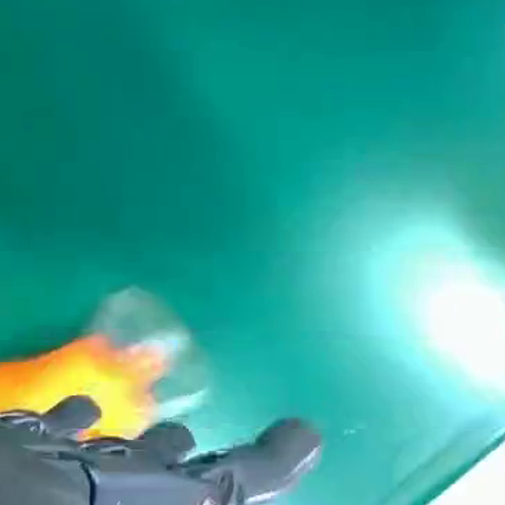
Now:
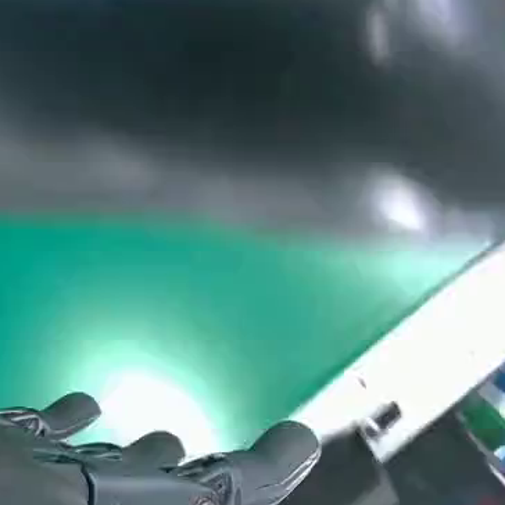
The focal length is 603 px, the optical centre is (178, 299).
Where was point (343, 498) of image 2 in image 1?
out of view
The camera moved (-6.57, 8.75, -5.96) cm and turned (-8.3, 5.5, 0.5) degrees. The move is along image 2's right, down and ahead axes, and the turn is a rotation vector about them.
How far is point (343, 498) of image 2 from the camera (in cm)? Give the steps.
Match in image 1: out of view, so can't triangulate
Estimated depth ~ 92.7 cm
